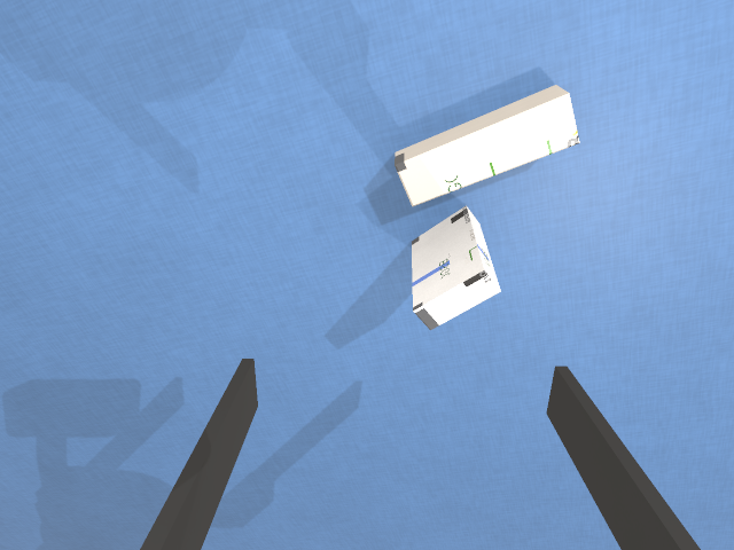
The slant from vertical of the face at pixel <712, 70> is 90 degrees.
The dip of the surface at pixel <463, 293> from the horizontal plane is 1 degree.
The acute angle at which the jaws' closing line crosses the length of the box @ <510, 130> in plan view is 25 degrees.
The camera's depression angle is 57 degrees.
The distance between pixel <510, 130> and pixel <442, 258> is 2in.
